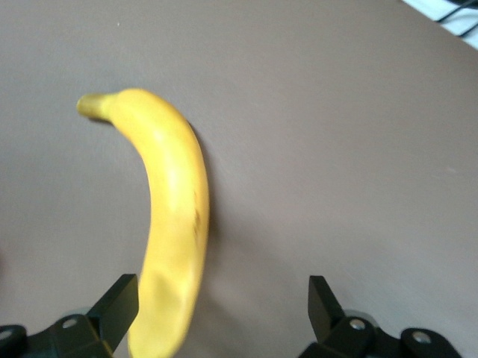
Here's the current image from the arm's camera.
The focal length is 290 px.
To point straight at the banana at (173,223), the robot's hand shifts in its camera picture up.
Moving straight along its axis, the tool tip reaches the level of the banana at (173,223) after 9 mm.
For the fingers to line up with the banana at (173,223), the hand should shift 30 mm to the left.
